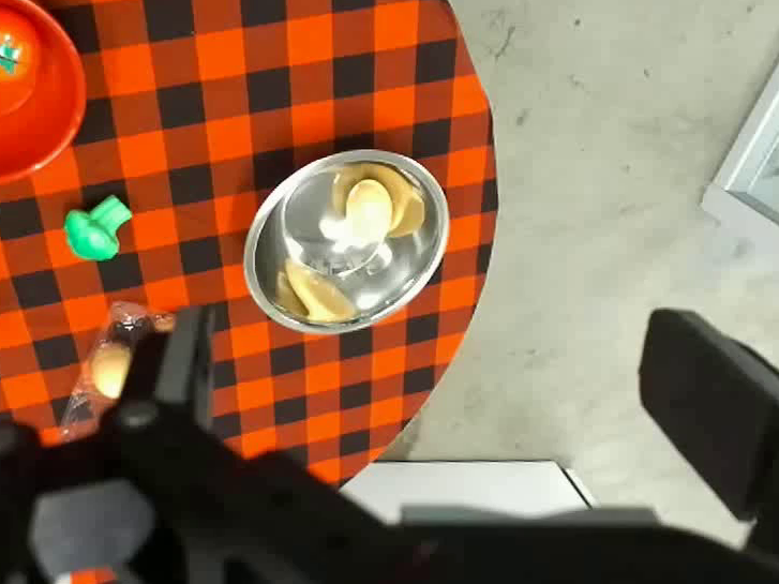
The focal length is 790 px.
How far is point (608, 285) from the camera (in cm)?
206.1
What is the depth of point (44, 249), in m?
0.74
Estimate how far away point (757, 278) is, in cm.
218.5
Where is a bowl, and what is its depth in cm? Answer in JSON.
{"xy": [383, 281], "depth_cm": 82.2}
